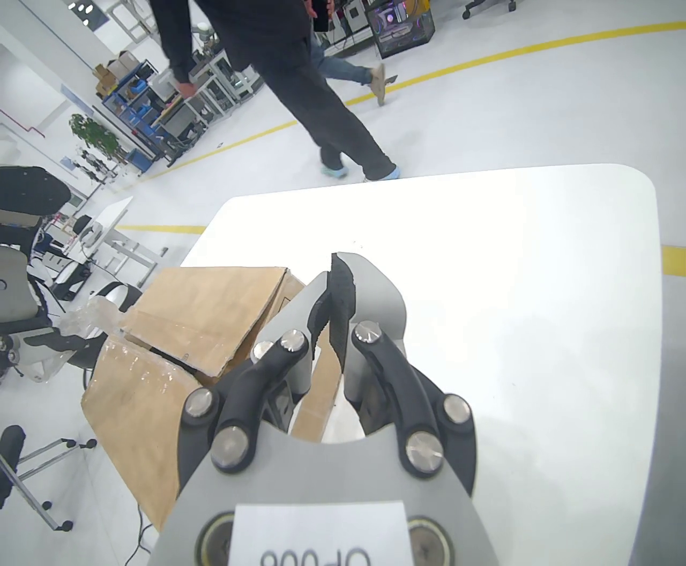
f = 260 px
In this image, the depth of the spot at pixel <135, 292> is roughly 2.00m.
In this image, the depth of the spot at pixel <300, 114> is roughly 1.08m.
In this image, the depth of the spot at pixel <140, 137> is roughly 4.89m.
